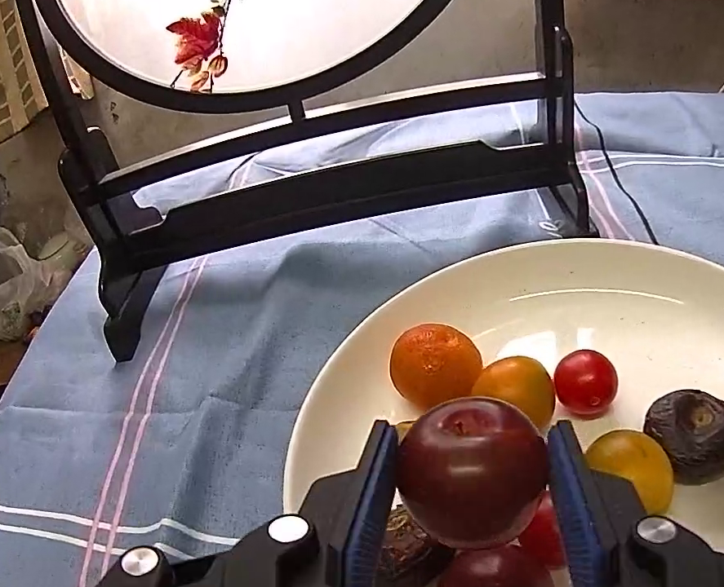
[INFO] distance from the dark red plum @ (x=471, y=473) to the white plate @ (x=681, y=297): 19.8cm
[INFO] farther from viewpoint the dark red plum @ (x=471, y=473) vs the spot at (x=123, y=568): the dark red plum @ (x=471, y=473)
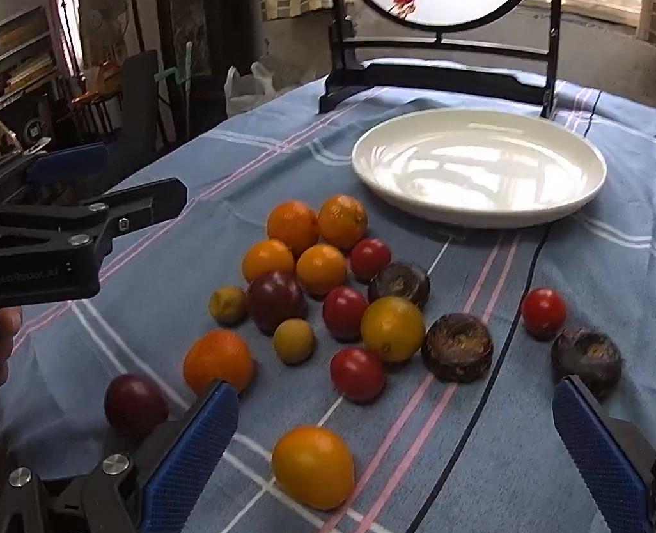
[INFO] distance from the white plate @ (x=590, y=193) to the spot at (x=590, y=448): 26.0cm
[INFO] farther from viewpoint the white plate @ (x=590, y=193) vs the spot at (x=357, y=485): the white plate @ (x=590, y=193)
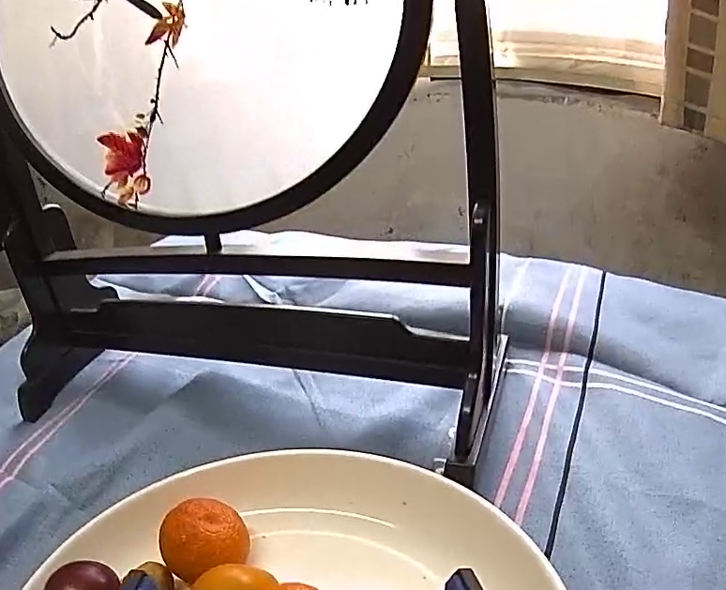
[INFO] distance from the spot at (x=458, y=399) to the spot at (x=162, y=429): 19.6cm
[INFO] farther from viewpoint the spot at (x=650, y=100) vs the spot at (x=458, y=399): the spot at (x=650, y=100)
